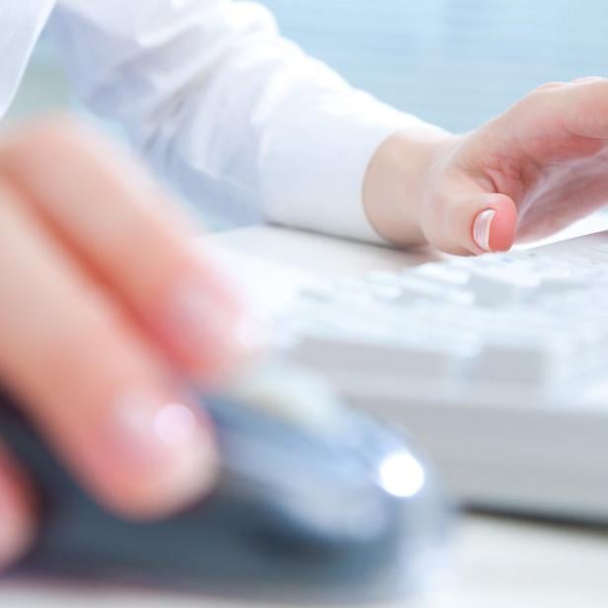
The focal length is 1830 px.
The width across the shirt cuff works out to 8 centimetres.
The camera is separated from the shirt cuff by 97 centimetres.
